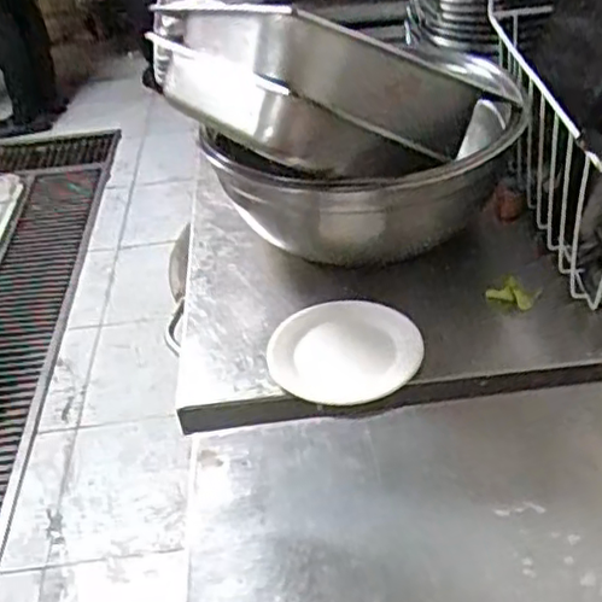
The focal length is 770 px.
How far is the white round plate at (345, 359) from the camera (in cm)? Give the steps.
Edge pixels: (265, 352), (424, 352)
True size ≈ 15.7 cm
Apparent size = 424 - 265 = 159 px
Depth = focal length * true size / apparent size = 770 * 15.7 / 159 = 76.0 cm
